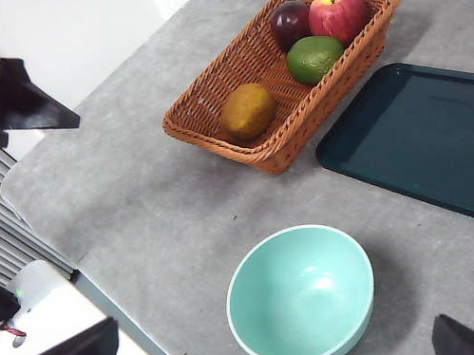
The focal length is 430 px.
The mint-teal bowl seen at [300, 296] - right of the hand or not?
yes

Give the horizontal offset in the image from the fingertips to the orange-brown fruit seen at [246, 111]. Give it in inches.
Should be 1.3 in left.

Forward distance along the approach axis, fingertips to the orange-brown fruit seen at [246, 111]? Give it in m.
I'd say 0.396 m.

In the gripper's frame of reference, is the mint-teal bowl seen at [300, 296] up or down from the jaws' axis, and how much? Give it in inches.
Shift 5.0 in down.

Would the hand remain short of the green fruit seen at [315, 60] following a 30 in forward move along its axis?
no

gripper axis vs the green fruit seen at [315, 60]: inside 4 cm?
no

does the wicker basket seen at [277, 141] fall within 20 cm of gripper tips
no

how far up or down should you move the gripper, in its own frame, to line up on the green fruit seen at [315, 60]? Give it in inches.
The gripper should go 2.8 in up.

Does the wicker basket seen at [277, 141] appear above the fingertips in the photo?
Yes.

